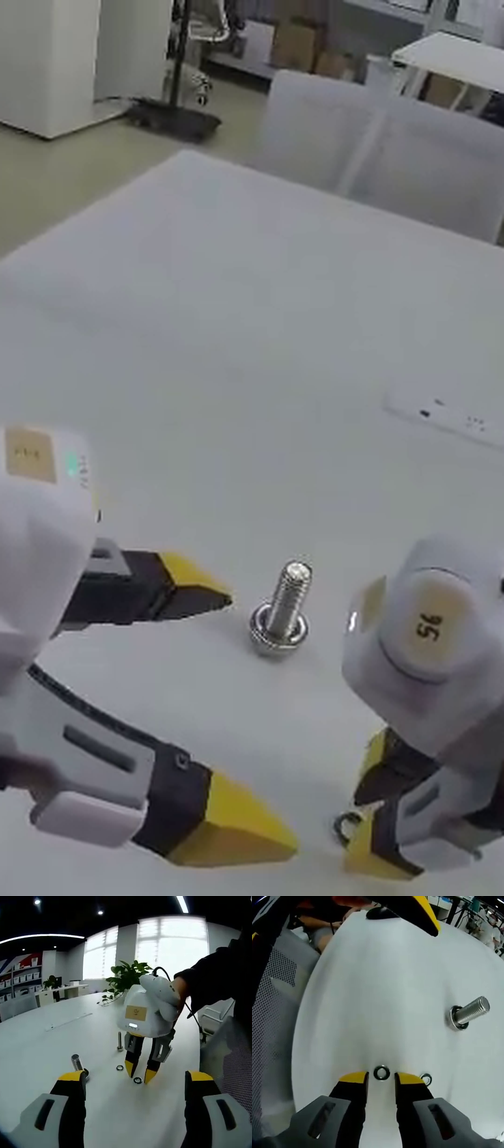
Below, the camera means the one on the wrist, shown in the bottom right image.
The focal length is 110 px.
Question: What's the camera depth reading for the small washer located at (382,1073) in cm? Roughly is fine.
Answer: About 12 centimeters

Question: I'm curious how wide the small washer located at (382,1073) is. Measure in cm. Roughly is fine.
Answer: About 2 centimeters

